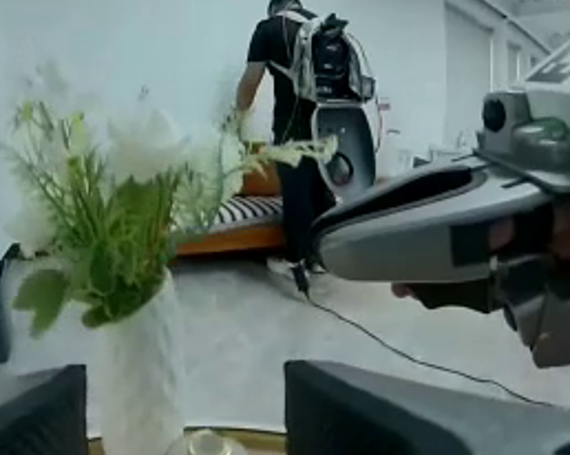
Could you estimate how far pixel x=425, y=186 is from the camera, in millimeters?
about 216 mm
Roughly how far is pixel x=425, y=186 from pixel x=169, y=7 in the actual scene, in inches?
about 90.0 in
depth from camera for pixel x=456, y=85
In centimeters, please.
about 352.1 cm
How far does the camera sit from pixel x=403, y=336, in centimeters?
about 151.0 cm
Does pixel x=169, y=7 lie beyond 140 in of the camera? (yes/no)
no
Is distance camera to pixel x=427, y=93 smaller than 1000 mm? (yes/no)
no
